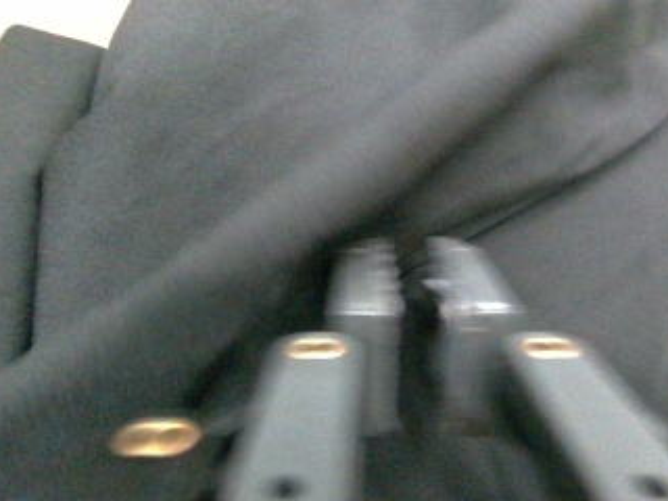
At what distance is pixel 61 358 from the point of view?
106mm

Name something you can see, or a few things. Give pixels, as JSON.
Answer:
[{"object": "cloth", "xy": [345, 126]}]

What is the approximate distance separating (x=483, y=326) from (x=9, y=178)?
173mm

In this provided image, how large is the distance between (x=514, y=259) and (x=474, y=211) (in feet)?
0.06

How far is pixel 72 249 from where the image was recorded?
154 mm

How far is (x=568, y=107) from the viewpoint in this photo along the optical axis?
5.89 inches

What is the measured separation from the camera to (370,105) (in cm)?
15.9

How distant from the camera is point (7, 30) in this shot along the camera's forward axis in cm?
19.3

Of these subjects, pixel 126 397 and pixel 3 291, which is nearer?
pixel 126 397

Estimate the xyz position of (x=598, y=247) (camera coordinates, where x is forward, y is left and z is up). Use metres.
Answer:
(0.132, -0.080, 0.001)

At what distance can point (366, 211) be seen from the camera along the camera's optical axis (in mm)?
120

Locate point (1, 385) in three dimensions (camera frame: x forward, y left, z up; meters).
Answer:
(0.106, 0.074, -0.030)

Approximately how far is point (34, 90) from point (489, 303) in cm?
19.1

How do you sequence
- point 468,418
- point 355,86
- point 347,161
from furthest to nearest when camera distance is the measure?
1. point 355,86
2. point 347,161
3. point 468,418

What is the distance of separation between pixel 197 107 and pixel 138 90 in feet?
0.08

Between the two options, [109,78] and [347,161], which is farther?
[109,78]

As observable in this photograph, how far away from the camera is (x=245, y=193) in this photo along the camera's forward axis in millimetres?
152

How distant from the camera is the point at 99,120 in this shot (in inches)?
6.85
